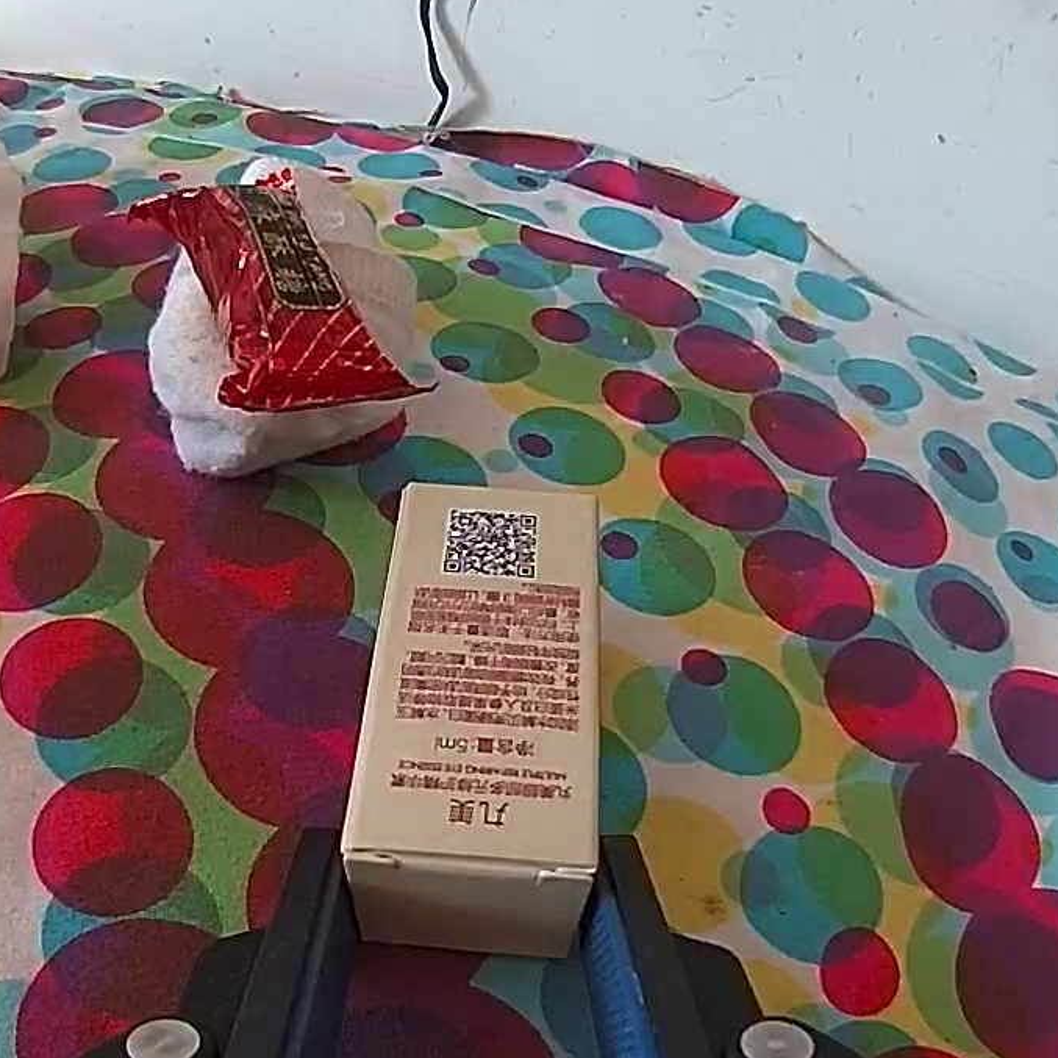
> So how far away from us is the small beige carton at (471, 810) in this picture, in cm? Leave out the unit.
10.8
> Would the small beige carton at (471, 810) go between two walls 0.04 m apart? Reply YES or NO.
YES
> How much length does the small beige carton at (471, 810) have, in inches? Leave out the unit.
2.5
